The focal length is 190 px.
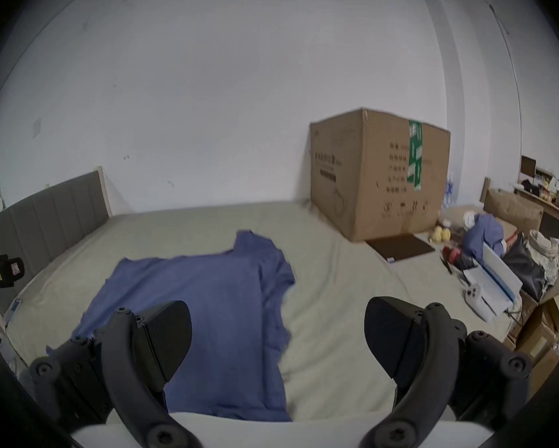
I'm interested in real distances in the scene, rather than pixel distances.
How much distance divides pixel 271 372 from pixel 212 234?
61.5 cm

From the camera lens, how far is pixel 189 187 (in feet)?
3.603

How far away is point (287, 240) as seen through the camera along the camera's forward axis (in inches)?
28.72

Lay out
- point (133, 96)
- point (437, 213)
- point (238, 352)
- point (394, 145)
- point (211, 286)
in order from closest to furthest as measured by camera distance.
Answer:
point (238, 352) → point (211, 286) → point (394, 145) → point (437, 213) → point (133, 96)

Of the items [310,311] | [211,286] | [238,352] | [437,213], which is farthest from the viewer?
[437,213]

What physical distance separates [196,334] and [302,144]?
3.599ft

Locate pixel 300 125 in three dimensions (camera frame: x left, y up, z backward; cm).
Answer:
(-12.6, 59.5, -103.7)

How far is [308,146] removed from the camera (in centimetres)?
110.0

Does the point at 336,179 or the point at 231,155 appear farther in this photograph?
the point at 231,155

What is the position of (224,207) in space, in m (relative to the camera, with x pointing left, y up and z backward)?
(0.334, 0.098, -1.100)

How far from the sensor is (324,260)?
0.597m

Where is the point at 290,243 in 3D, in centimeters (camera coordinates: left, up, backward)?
(-4.0, -7.5, -70.2)

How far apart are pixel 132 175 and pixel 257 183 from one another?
0.887 metres

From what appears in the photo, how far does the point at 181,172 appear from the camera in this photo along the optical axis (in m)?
1.052

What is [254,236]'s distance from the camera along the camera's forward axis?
698 millimetres

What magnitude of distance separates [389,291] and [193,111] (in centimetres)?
127.2

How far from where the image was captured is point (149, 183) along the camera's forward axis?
104.1 centimetres

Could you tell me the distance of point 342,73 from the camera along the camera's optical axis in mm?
896

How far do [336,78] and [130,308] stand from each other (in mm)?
1479

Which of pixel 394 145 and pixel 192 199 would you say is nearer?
pixel 394 145

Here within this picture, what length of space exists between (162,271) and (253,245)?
1.068 feet

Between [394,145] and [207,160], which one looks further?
[207,160]

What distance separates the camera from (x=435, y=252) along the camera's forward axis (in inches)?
22.57
